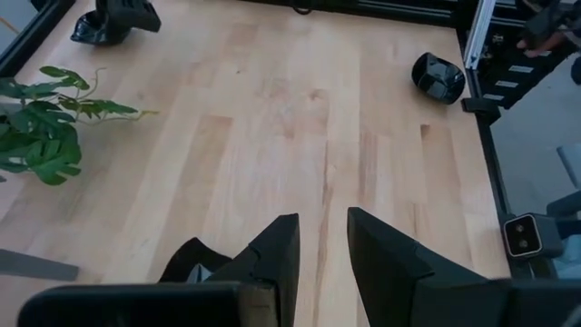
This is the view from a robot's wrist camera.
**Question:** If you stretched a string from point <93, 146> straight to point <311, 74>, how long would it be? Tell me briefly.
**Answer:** Between point <93, 146> and point <311, 74>, the distance is 13.4 inches.

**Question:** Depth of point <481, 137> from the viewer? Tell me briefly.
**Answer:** Point <481, 137> sits 17.4 inches from the camera.

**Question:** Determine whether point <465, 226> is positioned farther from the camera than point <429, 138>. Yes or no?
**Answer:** no

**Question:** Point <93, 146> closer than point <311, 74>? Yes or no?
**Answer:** yes

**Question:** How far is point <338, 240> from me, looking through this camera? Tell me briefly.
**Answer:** Seen from the camera, point <338, 240> lies at a depth of 14.0 inches.

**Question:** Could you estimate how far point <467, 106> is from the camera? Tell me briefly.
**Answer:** The estimated depth of point <467, 106> from the camera is 18.2 inches.

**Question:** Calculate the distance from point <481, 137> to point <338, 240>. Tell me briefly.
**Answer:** The vector from point <481, 137> to point <338, 240> has a length of 11.0 inches.

